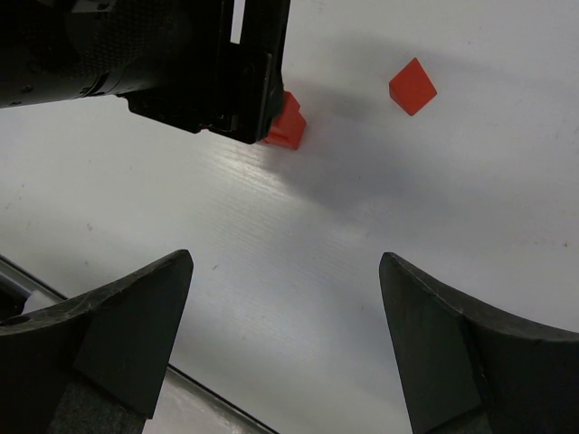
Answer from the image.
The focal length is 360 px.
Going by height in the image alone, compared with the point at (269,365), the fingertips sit higher.
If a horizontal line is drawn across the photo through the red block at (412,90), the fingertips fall below it.
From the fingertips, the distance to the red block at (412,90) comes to 8.6 inches.
